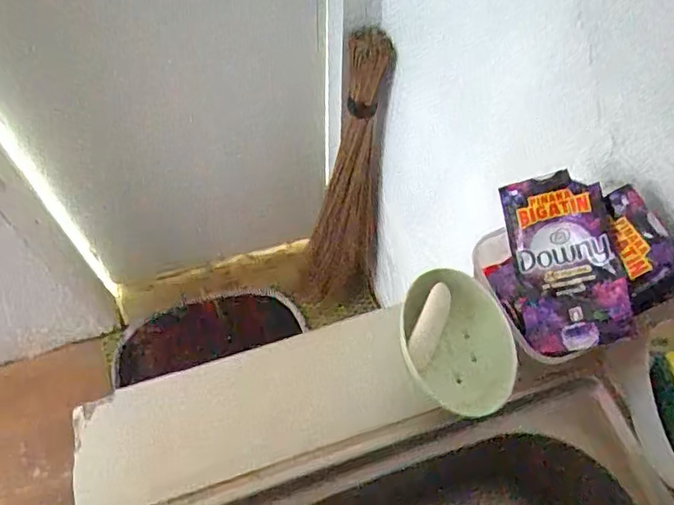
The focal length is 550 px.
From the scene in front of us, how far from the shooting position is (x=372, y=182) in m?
1.320

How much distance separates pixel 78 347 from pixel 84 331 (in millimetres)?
95

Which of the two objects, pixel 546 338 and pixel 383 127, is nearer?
pixel 546 338

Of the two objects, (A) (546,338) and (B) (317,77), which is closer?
(A) (546,338)

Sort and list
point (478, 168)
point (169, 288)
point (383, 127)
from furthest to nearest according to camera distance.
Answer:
1. point (169, 288)
2. point (478, 168)
3. point (383, 127)

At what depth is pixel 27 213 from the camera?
3.131ft

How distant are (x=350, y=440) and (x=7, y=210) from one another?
77.0cm

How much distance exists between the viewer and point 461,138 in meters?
1.255

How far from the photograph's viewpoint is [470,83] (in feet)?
3.691

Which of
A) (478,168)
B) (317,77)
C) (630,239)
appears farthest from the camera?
(478,168)

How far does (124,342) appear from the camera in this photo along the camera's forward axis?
1.423 m

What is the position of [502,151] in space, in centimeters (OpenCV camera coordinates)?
(38.6, -23.5, 129.4)

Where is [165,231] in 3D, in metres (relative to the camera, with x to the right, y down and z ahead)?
(-0.435, -0.053, 1.403)

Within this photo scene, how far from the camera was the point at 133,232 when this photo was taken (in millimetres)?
1384

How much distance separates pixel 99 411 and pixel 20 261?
69.0 centimetres

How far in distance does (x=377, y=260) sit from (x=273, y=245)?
1.002 feet

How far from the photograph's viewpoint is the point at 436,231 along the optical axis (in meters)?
1.444

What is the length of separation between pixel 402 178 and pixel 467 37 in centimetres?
37.0

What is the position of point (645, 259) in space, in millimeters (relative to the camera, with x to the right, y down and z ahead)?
(244, 5, 438)

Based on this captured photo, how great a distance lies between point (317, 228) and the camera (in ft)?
4.737

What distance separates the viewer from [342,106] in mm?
1107

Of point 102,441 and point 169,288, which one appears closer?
point 102,441

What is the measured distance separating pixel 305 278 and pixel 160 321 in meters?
0.398
